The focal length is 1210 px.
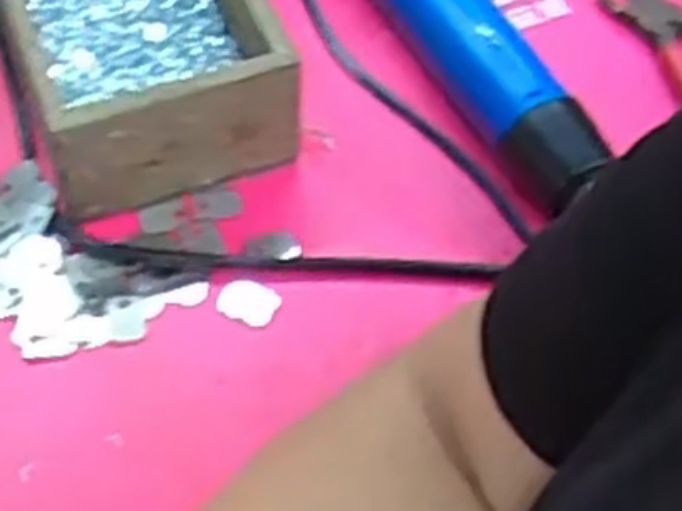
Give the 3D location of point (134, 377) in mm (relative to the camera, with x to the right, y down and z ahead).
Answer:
(-78, 46, 454)

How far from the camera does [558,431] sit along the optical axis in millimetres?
328

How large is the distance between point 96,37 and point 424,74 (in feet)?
0.477

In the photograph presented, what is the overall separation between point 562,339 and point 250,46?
0.237m

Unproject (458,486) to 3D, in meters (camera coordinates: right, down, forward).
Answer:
(0.032, 0.066, 0.363)

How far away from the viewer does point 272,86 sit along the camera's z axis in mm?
470

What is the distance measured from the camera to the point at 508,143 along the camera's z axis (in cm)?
48.9

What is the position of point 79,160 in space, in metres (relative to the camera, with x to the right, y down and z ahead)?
(-0.100, -0.036, 0.453)

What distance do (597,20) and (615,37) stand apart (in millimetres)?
12

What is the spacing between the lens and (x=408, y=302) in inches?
18.82

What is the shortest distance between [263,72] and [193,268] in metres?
0.081

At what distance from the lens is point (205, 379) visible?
1.507 feet

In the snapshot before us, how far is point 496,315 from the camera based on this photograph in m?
0.359

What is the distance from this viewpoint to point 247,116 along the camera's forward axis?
47.6 centimetres

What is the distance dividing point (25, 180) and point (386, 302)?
6.19 inches

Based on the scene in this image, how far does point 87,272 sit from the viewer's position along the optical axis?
1.550 feet

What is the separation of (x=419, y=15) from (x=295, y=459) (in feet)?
0.823

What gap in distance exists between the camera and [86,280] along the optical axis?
47.0cm
